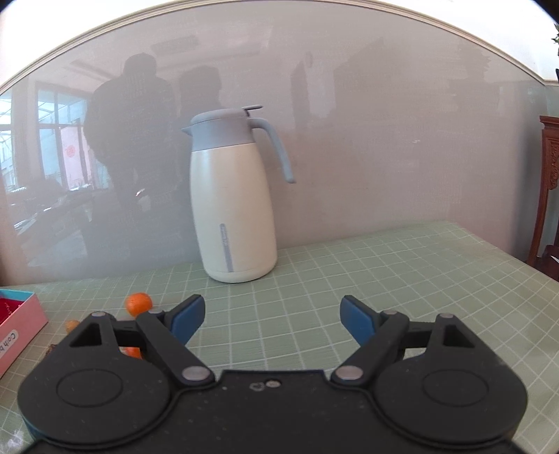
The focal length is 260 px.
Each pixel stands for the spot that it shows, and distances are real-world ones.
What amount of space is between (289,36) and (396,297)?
1.706 feet

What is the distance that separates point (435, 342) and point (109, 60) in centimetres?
64.5

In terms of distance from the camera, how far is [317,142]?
492 mm

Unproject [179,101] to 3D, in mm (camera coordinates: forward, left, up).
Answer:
(431, 183, 262)

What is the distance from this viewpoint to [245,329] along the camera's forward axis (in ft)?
1.024

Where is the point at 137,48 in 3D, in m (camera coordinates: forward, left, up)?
(0.373, 0.282, 0.389)

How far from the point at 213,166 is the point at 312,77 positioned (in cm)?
28.5

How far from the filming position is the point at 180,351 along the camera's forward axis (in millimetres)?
64

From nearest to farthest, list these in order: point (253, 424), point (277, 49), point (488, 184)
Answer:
point (253, 424)
point (277, 49)
point (488, 184)

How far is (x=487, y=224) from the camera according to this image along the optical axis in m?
0.631

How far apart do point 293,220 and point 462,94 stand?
59.7cm

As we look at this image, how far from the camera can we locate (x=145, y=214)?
0.492 meters

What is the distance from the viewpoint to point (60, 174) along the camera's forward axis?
42.9 centimetres

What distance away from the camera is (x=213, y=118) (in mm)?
344

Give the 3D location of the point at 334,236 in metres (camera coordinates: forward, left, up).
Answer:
(0.559, -0.131, 0.000)

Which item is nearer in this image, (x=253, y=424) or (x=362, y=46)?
(x=253, y=424)

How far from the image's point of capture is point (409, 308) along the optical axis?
30.4 centimetres

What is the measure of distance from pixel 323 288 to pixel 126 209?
41.8 centimetres

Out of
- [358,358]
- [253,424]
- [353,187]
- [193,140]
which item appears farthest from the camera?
[353,187]

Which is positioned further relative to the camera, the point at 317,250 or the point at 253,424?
the point at 317,250

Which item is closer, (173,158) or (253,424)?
(253,424)

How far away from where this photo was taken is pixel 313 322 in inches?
12.27

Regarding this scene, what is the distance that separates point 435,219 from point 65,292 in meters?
0.896
